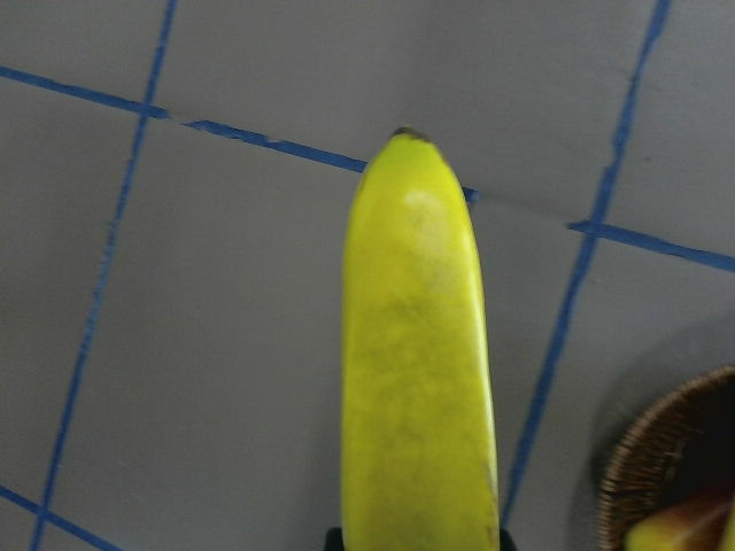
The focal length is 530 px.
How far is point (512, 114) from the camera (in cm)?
40.3
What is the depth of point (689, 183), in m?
0.37
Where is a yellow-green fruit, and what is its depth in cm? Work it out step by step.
Location: (419, 482)
Opposite edges: (344, 342), (485, 338)
Apparent size = sqrt((485 - 344)^2 + (342 - 338)^2) = 141 px
True size: about 3.3 cm
Depth = focal length * true size / apparent size = 530 * 3.3 / 141 = 12.4 cm
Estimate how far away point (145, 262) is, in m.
0.48
